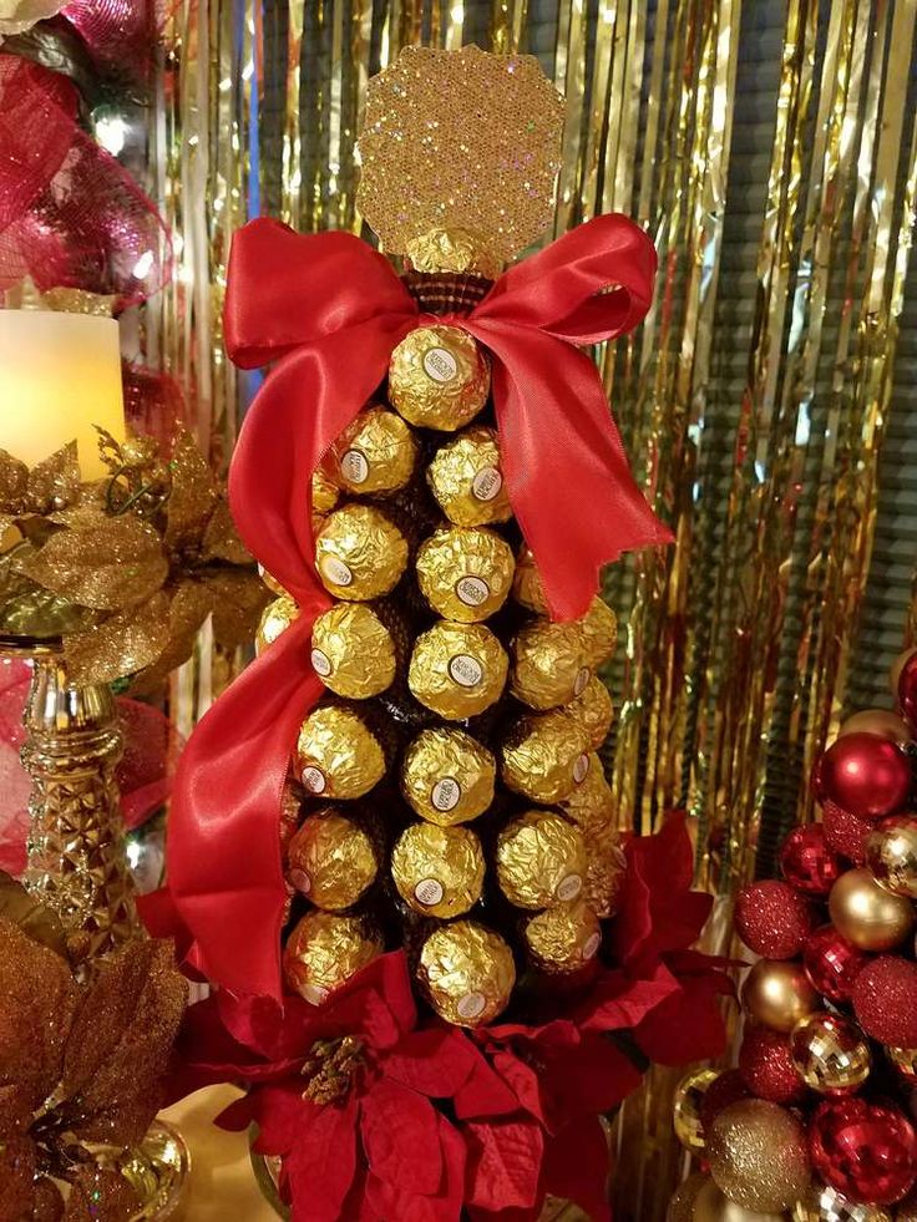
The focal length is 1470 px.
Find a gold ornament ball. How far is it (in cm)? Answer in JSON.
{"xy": [759, 1156], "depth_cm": 44.0}
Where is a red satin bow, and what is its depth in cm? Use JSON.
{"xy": [274, 508], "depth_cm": 43.9}
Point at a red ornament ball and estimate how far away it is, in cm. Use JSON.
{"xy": [773, 919], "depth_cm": 45.5}
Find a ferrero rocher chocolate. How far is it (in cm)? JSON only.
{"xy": [439, 378], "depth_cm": 42.0}
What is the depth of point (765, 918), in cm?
45.6
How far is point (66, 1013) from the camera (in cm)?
42.0
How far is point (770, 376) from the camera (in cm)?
55.6
